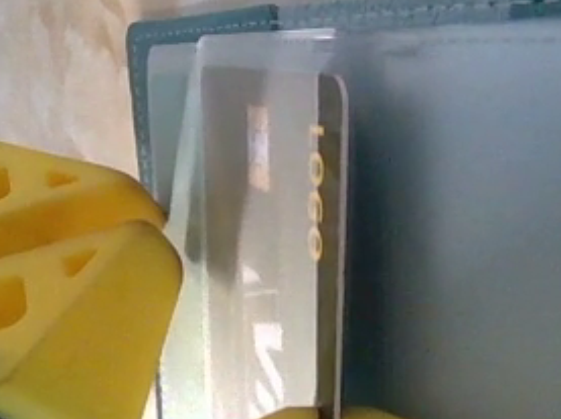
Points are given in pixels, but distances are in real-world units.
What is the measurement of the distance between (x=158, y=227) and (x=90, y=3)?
62 millimetres

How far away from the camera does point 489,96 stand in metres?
0.089

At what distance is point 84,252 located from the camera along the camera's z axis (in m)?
0.132

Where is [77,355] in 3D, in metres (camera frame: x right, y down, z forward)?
(-0.031, 0.022, 0.125)

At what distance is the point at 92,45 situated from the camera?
18.4 centimetres

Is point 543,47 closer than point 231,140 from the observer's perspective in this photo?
Yes

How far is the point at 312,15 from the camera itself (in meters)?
0.118

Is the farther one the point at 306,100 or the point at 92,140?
the point at 92,140

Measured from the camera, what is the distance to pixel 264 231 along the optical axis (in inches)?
5.13

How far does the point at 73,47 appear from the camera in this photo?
7.58 inches

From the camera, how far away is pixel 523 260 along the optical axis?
0.088 m

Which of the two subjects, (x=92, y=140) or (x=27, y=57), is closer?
(x=92, y=140)

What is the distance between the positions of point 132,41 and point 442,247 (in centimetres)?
9.2

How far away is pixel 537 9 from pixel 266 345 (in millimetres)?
74

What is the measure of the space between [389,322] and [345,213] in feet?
0.054

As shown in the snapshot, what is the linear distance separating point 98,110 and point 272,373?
0.273ft

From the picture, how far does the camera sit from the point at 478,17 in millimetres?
91

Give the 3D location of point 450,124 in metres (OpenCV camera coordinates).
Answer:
(0.020, -0.010, 0.094)

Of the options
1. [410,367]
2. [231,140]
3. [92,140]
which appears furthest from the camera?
[92,140]

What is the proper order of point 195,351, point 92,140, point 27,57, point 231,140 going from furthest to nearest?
point 27,57, point 92,140, point 195,351, point 231,140

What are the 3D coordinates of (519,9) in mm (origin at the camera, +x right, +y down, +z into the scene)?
(27, -22, 86)

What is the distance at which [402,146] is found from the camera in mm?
102
